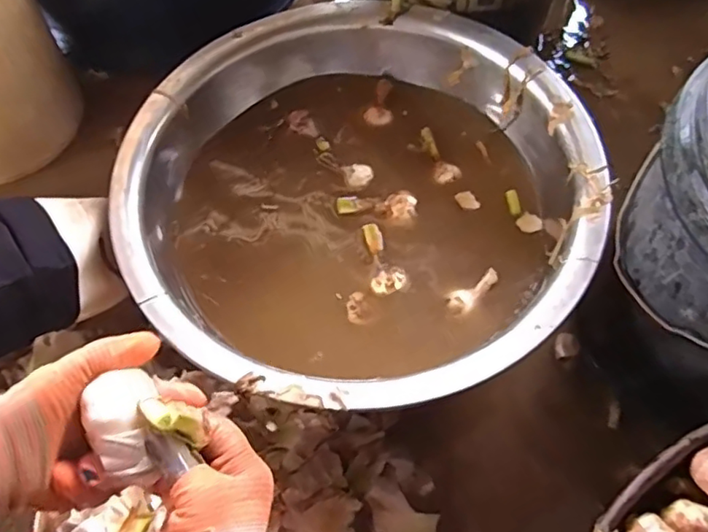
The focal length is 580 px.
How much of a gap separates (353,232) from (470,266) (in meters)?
0.154

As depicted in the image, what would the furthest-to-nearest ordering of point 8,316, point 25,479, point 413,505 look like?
1. point 413,505
2. point 8,316
3. point 25,479

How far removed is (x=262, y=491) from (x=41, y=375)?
0.537ft

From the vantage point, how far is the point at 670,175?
47.1cm

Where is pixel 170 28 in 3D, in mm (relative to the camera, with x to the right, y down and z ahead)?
(-353, -456, 1089)

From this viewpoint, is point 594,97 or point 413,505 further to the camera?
point 594,97

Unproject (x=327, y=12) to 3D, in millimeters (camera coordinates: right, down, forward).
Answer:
(-39, -362, 814)

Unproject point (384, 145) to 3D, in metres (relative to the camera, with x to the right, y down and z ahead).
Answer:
(0.043, -0.171, 0.813)

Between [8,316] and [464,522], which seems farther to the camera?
[464,522]

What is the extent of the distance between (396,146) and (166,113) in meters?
0.314

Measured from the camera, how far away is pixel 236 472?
1.236ft

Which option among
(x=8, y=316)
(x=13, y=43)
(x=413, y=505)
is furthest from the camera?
(x=13, y=43)

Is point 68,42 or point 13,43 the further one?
point 68,42

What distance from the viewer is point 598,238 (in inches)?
24.20

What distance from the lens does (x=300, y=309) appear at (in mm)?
730

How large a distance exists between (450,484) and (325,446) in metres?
0.154

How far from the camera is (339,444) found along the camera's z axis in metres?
0.689

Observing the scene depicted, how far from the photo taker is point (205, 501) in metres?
0.344

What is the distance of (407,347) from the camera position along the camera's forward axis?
0.672 meters

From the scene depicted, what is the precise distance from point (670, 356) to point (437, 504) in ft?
0.981

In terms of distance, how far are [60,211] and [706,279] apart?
0.656 m

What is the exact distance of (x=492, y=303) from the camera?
0.687 meters

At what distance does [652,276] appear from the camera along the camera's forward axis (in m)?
0.553
